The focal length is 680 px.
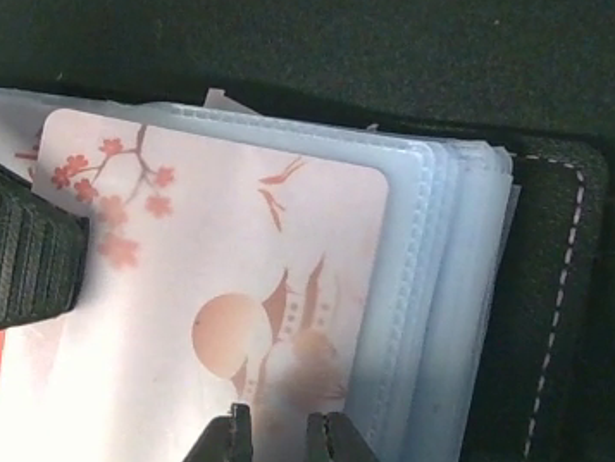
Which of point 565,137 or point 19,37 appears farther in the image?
point 19,37

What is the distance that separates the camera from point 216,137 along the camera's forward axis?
0.11m

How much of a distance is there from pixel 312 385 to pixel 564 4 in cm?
6.8

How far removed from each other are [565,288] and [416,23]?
4.8 cm

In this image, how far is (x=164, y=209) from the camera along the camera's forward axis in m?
0.11

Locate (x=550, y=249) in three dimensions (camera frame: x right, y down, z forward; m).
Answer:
(0.035, 0.003, 0.101)

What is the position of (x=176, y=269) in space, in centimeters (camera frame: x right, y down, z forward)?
(-2.1, 0.6, 10.9)

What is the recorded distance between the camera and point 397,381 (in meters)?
0.10

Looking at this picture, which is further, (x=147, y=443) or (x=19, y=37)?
(x=19, y=37)

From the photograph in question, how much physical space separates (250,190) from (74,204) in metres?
0.04

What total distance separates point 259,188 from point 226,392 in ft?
0.10

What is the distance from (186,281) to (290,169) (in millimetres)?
25

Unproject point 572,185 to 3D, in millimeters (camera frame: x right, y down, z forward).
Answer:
(38, -7, 101)

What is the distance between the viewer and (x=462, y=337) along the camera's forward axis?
0.10m

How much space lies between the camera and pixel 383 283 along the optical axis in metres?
0.10

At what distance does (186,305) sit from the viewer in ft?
0.35

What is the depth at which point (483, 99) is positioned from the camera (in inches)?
4.18

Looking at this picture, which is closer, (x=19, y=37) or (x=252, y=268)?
(x=252, y=268)

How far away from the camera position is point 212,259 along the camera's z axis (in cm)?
10.7

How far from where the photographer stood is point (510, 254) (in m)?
0.10
